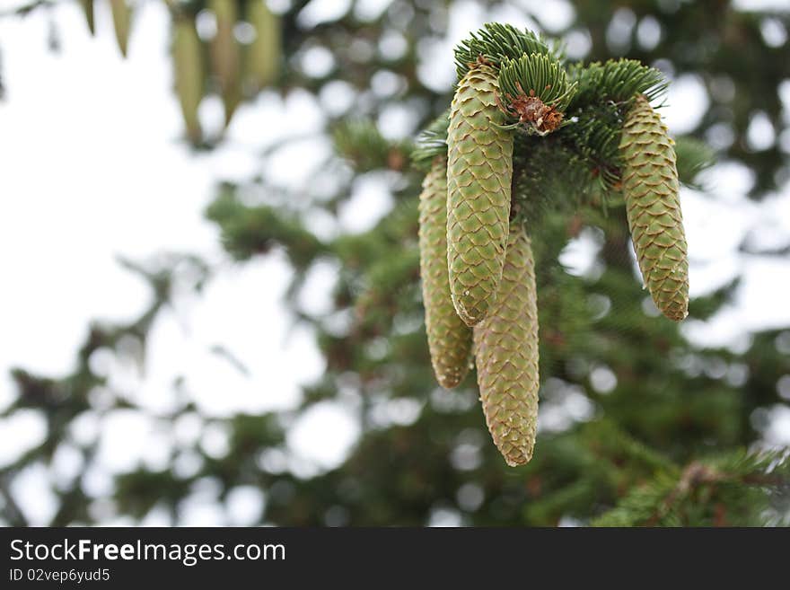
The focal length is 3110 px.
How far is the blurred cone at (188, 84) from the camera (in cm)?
221.1
